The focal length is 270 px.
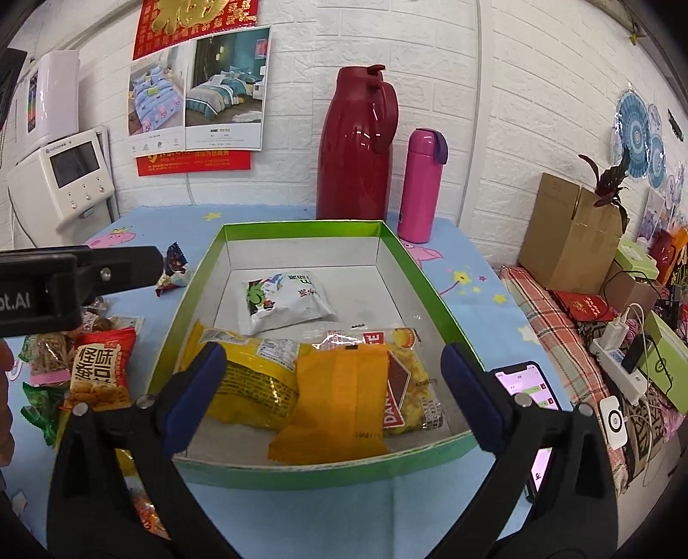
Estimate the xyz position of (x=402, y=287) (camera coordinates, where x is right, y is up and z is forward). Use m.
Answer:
(0.076, -0.018, 0.278)

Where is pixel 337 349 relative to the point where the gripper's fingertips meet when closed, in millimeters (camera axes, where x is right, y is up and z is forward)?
(3, -22, 61)

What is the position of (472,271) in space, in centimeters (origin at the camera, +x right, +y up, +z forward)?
(22.0, -0.1, 37.3)

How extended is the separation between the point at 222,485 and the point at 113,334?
18.0cm

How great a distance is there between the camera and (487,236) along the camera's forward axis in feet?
1.884

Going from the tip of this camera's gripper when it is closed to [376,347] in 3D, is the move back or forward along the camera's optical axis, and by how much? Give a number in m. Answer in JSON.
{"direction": "forward", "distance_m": 0.063}

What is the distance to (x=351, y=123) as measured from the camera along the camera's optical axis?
0.380m

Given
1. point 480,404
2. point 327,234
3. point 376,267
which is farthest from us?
point 376,267

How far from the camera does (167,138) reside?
481mm

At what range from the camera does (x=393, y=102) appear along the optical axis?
1.063 feet

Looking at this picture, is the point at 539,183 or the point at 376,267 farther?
the point at 539,183

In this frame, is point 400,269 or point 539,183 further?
point 539,183

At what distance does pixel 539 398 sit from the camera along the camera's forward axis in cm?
16.8

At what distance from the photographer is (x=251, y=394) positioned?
0.545 feet

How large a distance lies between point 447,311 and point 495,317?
149 mm

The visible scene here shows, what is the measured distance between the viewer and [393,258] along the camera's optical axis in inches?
11.98

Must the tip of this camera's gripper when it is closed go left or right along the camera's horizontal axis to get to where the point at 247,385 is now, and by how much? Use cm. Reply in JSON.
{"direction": "left", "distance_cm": 6.1}

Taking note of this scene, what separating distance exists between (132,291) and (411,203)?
0.458 m

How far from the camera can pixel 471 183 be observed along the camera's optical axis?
0.508 metres

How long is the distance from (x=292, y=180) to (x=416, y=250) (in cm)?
30.8

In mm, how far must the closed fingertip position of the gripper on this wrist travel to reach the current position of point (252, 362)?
75

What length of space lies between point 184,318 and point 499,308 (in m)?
0.354

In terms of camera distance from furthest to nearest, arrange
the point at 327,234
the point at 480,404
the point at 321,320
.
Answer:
the point at 327,234 > the point at 321,320 > the point at 480,404

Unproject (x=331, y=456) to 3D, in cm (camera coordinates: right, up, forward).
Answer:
(0.0, -10.2, 11.9)

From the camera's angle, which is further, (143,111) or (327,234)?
(143,111)

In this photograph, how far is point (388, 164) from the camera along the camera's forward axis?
0.415 meters

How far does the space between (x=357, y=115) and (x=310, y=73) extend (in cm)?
17.9
